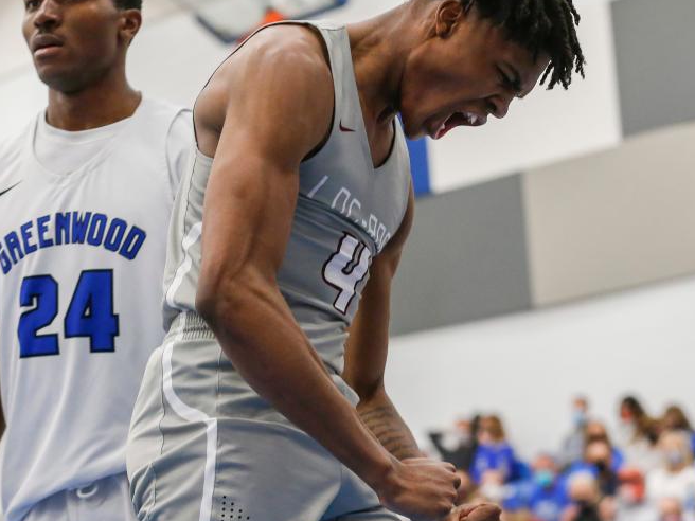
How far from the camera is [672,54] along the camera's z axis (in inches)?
543

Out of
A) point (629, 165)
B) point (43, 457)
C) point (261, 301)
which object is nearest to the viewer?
point (261, 301)

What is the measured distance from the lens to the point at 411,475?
2518mm

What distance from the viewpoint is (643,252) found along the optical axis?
13.9 m

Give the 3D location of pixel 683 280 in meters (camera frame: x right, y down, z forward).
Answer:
(2.89, 0.17, 13.61)

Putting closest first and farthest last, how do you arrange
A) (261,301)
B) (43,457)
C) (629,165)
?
(261,301), (43,457), (629,165)

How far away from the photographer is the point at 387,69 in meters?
2.69

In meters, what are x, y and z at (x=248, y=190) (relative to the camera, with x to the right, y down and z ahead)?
(-0.15, -0.11, 2.42)

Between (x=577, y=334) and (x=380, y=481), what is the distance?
12.0m

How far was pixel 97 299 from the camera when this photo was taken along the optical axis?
3.31 metres

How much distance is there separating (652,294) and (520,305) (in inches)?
54.6

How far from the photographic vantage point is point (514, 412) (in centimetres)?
1464

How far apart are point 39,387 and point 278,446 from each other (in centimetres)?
98

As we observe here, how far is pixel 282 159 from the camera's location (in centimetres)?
246

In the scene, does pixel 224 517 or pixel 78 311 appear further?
pixel 78 311

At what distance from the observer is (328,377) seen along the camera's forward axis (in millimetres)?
2461

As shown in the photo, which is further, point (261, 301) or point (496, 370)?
point (496, 370)

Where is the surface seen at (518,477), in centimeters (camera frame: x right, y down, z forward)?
(145, 183, 1340)

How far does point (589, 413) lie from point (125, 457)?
452 inches

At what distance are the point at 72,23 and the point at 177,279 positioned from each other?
1018 mm

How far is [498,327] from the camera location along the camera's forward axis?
14.9 metres

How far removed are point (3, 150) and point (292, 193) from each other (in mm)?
1317

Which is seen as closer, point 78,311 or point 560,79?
point 560,79
